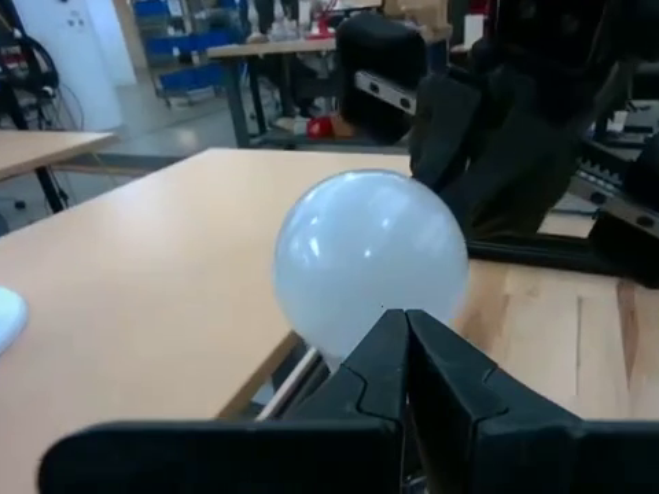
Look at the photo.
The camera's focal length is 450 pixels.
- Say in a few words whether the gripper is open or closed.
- Closed, or nearly so.
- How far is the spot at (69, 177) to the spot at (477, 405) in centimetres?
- 421.3 cm
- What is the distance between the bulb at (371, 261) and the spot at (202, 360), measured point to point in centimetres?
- 44.0 cm
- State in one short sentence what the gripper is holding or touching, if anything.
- A round white bulb-like object is right by the fingertips, but it isn't clear whether the gripper is touching it.
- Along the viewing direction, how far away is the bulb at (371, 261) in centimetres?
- 13.0 cm
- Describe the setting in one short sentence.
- It is an indoor workshop or lab with light wooden tables and shelves in the background.
